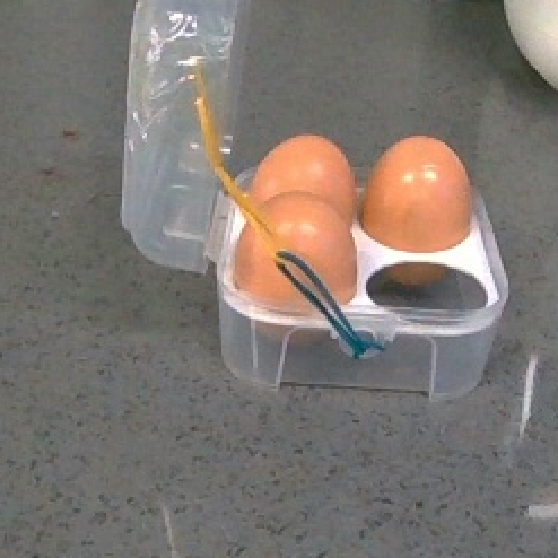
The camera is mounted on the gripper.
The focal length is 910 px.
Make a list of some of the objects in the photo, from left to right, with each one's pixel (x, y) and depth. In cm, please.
1. brown egg: [301, 222]; 29.0 cm
2. brown egg: [312, 163]; 33.0 cm
3. brown egg: [416, 197]; 31.7 cm
4. clear plastic egg carton: [434, 339]; 29.3 cm

